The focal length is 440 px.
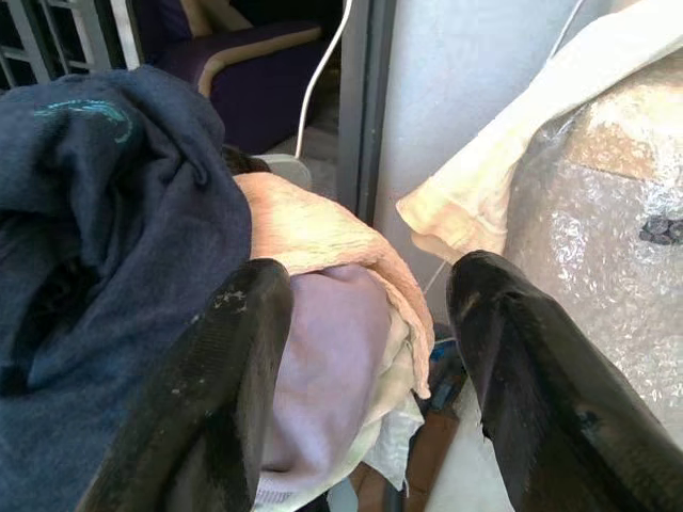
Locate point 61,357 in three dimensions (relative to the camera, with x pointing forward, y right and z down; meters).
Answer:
(0.173, -0.113, 0.041)

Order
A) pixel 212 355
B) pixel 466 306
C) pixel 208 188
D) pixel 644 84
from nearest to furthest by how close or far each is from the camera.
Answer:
pixel 212 355 → pixel 466 306 → pixel 208 188 → pixel 644 84

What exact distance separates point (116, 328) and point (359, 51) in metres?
0.807

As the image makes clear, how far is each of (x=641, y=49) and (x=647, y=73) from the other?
0.018 meters

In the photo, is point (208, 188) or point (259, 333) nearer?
point (259, 333)

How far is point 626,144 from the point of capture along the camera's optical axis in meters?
0.273

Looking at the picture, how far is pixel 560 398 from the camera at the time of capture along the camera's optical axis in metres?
0.060

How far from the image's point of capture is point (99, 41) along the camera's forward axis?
3.839ft

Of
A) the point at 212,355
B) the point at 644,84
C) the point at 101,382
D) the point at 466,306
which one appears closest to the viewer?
the point at 212,355

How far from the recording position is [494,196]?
1.192 ft

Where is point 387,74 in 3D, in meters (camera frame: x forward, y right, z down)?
(0.885, 0.086, -0.366)

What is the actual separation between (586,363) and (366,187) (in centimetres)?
95.0

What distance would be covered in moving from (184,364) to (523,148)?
12.81 inches

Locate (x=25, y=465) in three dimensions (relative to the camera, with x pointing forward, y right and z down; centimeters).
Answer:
(18.3, -13.4, 8.8)

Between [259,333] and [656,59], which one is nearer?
[259,333]

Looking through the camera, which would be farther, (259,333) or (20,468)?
(20,468)

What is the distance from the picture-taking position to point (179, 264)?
0.624ft

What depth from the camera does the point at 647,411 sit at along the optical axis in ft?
0.199

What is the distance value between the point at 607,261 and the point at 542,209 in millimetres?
57

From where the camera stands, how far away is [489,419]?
8.1 cm

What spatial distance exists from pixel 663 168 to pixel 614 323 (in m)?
0.108

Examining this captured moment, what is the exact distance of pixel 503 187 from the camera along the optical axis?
35.8 centimetres

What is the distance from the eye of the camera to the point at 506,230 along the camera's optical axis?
381mm
